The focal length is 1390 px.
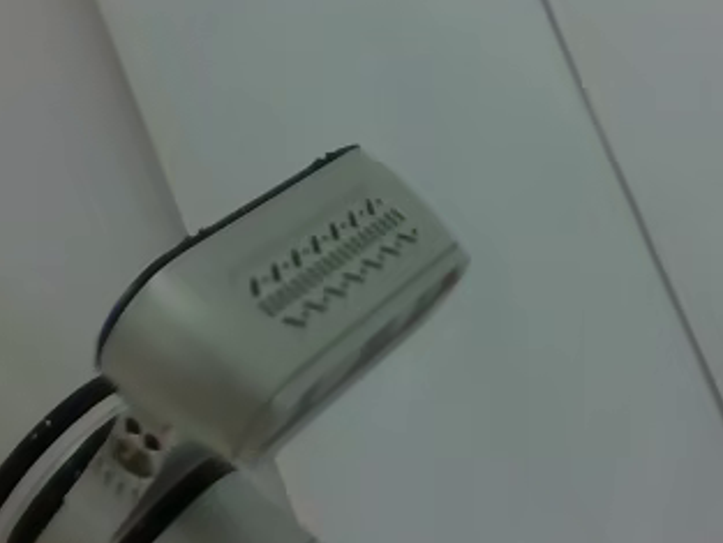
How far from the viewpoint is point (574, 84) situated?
2.336 feet

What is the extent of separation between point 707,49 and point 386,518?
42.3 centimetres

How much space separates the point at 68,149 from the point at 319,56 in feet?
0.81

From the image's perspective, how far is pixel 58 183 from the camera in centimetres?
101.5

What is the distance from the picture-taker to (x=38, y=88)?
1.03m

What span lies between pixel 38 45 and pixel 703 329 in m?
0.57

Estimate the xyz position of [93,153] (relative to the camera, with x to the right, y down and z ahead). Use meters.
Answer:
(-0.198, -0.087, 1.037)

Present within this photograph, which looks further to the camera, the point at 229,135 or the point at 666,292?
the point at 229,135

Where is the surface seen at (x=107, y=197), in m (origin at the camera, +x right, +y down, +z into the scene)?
(-0.187, -0.054, 1.032)

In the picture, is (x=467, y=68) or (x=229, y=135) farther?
(x=229, y=135)

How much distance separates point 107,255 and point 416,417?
276 millimetres

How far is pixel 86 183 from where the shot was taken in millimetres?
1026

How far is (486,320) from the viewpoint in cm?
81.3

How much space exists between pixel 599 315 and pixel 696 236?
8.3cm

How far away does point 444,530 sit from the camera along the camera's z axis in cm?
89.5

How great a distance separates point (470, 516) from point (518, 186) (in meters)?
0.23

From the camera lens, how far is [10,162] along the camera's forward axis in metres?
1.00

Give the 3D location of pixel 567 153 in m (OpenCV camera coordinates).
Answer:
(0.107, -0.062, 0.729)

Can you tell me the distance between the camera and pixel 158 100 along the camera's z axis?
103.5 centimetres

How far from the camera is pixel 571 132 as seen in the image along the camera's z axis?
72.3 centimetres
